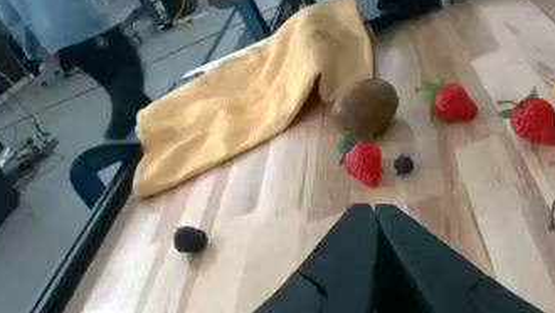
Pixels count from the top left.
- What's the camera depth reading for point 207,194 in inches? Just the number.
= 21.5
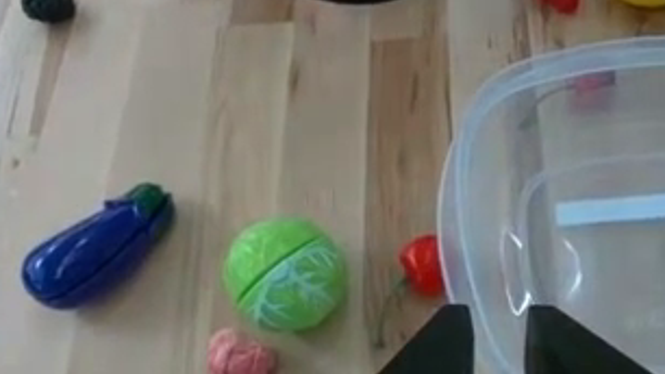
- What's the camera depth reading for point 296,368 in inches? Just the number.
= 12.2
